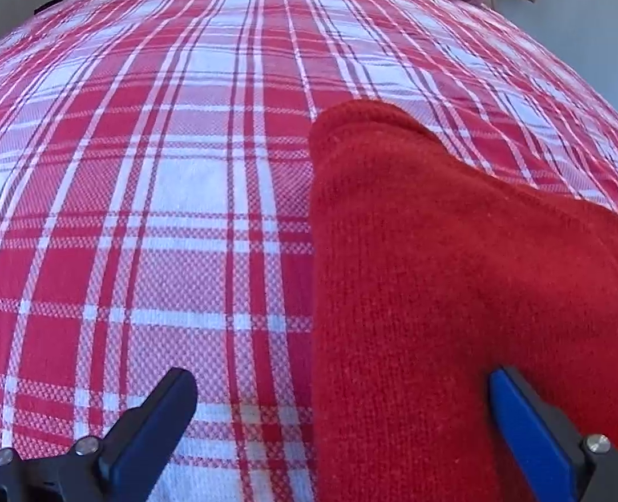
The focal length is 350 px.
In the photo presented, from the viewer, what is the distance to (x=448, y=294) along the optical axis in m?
0.11

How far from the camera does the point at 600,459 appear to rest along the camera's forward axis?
4.7 cm

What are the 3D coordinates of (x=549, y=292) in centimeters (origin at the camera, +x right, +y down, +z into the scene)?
(9.3, 1.5, 11.1)

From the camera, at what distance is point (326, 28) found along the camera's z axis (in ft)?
1.24

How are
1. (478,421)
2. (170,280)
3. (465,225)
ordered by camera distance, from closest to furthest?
(478,421), (465,225), (170,280)

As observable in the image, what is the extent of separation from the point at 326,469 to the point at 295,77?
0.28 m

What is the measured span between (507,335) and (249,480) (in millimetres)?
103

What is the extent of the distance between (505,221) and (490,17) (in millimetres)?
1069

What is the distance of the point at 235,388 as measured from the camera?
121 mm

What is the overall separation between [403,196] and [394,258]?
2.9cm

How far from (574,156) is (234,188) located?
33.1cm

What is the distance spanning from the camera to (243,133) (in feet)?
0.70

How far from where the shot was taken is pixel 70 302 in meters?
0.13

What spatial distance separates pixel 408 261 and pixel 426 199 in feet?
0.10

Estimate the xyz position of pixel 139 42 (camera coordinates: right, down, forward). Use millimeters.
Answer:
(-192, -232, 305)

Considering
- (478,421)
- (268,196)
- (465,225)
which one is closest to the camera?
(478,421)

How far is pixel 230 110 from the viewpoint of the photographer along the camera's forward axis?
9.07 inches

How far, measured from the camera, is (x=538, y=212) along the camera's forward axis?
0.459 feet

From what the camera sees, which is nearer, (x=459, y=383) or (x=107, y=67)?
(x=459, y=383)

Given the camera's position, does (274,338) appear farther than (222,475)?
Yes

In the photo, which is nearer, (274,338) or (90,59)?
(274,338)

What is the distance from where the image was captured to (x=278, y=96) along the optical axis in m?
0.25

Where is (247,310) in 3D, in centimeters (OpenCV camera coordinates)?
(-2.5, 2.4, 14.2)
